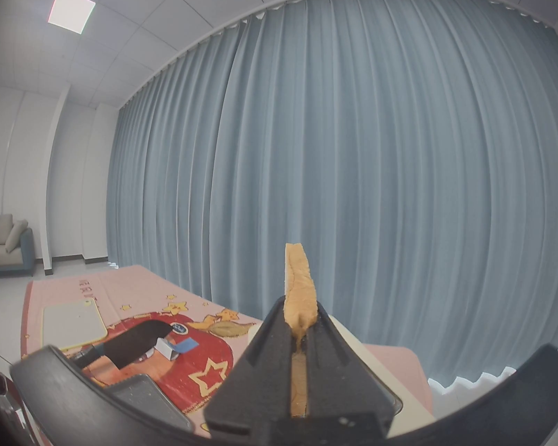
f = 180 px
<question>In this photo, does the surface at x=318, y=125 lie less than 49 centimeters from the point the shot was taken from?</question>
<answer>no</answer>
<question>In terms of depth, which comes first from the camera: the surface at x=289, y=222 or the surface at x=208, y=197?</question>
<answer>the surface at x=289, y=222</answer>
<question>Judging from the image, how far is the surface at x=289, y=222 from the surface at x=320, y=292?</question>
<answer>roughly 41.0 centimeters</answer>
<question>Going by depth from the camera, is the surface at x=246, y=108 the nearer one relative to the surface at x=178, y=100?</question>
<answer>yes</answer>
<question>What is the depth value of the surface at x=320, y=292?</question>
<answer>roughly 91.0 centimeters</answer>
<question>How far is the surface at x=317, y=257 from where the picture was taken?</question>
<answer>roughly 92.2 centimeters</answer>
